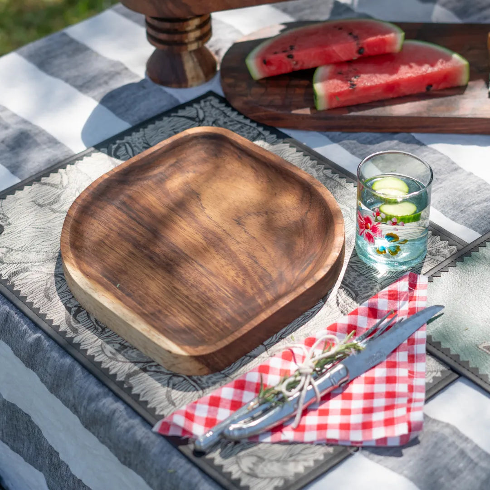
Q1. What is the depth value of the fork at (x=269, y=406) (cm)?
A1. Somewhere near 83.1cm.

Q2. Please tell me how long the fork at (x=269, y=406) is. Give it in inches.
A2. I'd put the fork at (x=269, y=406) at 7.5in.

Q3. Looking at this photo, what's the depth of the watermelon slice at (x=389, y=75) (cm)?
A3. Estimated at 115.3cm.

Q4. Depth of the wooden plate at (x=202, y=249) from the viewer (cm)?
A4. I'd estimate 98.4cm.

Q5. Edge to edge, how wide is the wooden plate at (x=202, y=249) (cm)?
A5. I'd put it at 26.2cm.

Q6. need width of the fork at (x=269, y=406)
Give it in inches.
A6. Around 0.8in across.

